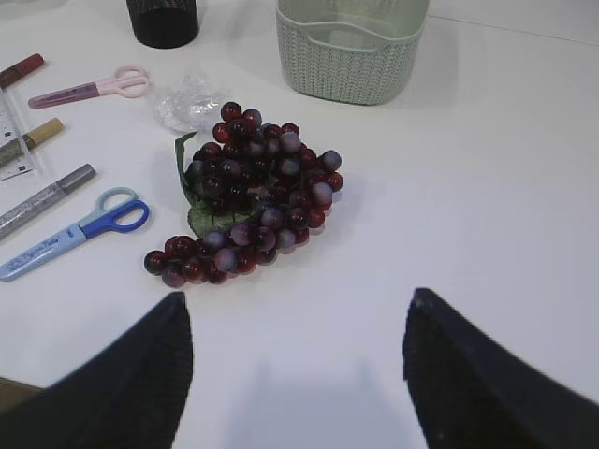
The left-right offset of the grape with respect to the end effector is 34 mm left.
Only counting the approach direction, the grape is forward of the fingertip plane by 264 mm.
